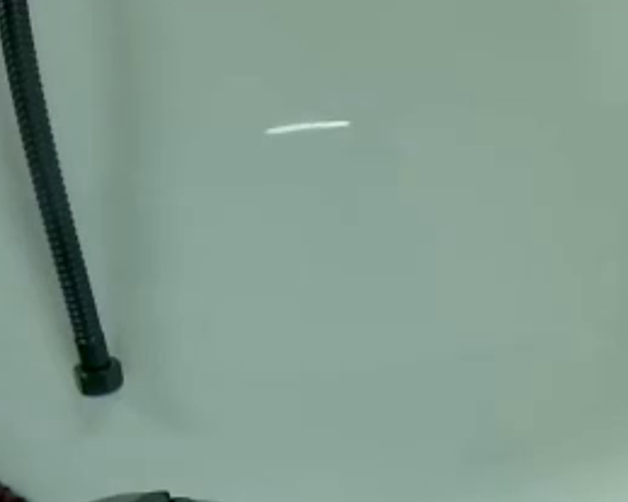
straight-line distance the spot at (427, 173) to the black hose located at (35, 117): 17.1 centimeters
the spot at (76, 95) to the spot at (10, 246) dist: 8.1 centimeters
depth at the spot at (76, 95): 13.8 centimeters
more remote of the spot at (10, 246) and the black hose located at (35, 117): the spot at (10, 246)
